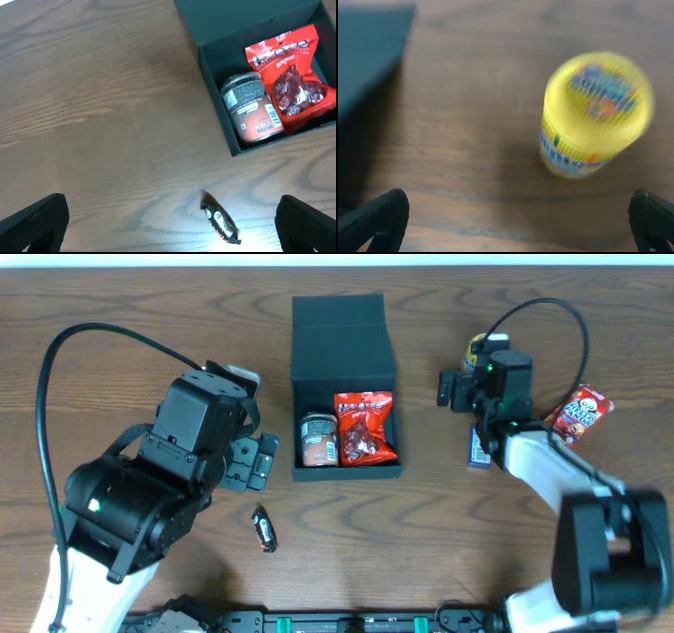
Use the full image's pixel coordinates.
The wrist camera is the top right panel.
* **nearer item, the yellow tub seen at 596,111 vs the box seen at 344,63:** the yellow tub
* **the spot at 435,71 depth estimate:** 24.5 centimeters
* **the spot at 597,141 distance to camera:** 10.8 centimeters
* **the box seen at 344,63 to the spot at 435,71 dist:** 8.9 centimeters
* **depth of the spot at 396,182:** 19.7 centimeters
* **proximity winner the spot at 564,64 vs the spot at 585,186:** the spot at 585,186
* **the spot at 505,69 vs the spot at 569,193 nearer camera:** the spot at 569,193
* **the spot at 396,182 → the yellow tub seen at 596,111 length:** 17.2 centimeters
